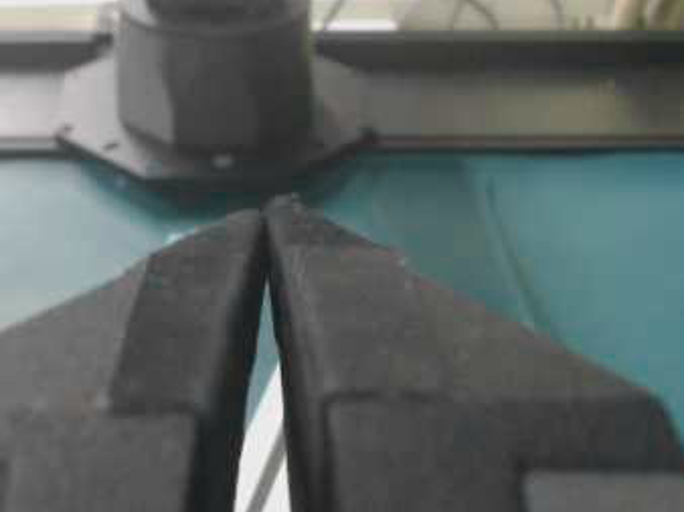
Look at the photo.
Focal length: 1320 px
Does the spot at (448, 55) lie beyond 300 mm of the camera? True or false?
True
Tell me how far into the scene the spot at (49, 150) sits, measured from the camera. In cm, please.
Its depth is about 66 cm.
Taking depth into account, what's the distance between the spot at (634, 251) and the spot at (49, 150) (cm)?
I'd say 29 cm.
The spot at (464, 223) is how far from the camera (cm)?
The depth is 60 cm.
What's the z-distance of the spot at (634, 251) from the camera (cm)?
Close to 59 cm.
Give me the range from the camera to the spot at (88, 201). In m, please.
Somewhere near 0.63 m.
